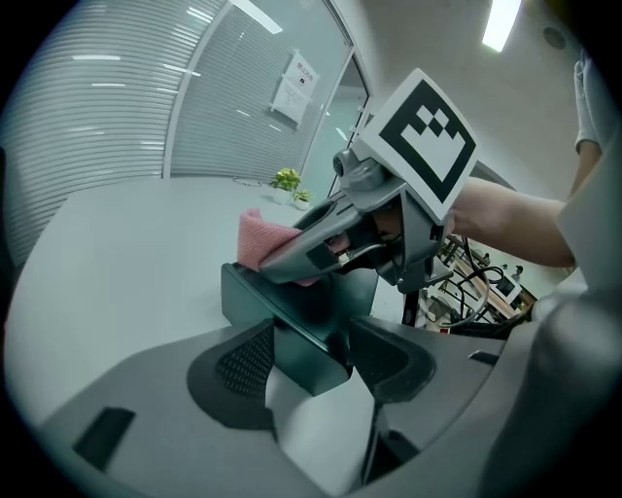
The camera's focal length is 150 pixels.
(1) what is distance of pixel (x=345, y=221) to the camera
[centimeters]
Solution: 10.0 centimeters.
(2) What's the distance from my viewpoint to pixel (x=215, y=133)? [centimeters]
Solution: 55.1 centimeters.
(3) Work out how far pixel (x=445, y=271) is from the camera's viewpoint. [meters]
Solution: 0.124 meters.
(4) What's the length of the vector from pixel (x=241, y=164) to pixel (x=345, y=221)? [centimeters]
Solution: 95.7 centimeters.
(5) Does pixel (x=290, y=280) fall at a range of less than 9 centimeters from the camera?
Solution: No.
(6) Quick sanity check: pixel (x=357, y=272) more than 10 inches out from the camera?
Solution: No.
